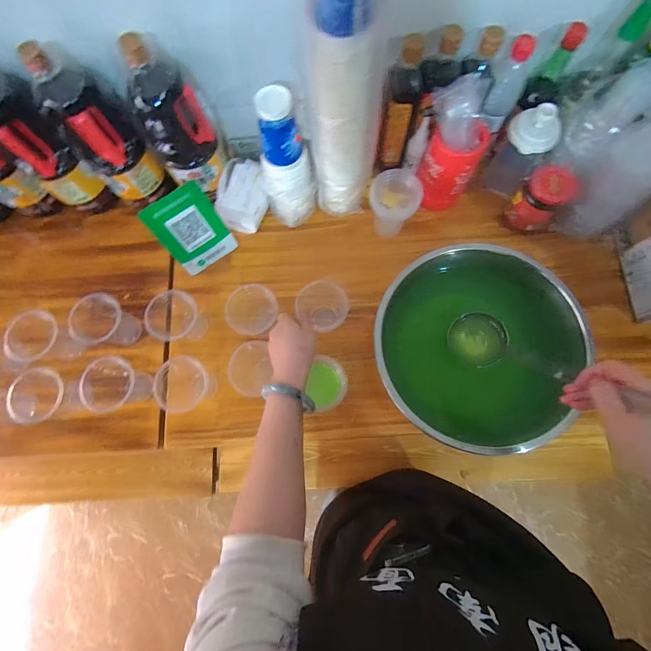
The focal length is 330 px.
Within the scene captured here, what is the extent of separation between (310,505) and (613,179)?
1.17 metres

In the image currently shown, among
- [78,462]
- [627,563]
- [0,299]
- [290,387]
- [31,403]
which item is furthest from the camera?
[627,563]

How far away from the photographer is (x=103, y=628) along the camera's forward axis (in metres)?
1.07

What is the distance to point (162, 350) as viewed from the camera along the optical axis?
615mm

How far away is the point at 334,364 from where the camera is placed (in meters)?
0.51

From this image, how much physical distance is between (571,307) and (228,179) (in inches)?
24.63

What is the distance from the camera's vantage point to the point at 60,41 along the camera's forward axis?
1.614 feet

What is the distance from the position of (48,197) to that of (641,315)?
114.4cm

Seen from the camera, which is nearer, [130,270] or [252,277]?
[252,277]

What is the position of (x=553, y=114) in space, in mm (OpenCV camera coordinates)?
(369, -341, 530)

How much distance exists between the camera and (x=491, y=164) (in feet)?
2.20

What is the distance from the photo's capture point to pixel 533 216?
0.60 m

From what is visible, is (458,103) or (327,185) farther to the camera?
(327,185)

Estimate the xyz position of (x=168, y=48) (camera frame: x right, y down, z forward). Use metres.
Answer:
(-0.239, -0.423, 0.500)

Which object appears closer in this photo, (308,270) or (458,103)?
(458,103)

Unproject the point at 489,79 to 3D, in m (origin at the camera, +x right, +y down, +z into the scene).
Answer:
(0.252, -0.379, 0.505)

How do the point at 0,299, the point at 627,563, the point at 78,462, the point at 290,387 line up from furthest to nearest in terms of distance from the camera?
1. the point at 627,563
2. the point at 78,462
3. the point at 0,299
4. the point at 290,387

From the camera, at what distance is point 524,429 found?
0.56 m

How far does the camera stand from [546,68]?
53.2cm

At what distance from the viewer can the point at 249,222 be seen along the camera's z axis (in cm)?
64.5

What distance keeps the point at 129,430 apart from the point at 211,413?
151mm

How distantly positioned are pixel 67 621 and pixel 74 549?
216mm

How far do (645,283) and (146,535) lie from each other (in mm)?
1515
